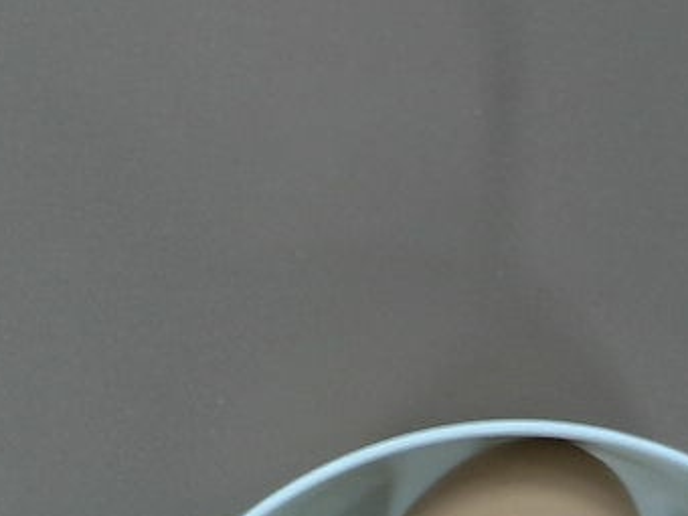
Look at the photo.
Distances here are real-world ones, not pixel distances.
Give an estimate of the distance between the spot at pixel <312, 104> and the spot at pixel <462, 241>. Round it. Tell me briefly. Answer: Approximately 4 cm.
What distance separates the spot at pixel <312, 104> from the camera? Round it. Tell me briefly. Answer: Somewhere near 18 cm.
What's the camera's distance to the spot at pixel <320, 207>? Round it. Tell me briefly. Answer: Approximately 18 cm.
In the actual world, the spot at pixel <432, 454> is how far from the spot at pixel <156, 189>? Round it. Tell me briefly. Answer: Close to 7 cm.
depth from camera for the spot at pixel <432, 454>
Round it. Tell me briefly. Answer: Close to 17 cm.
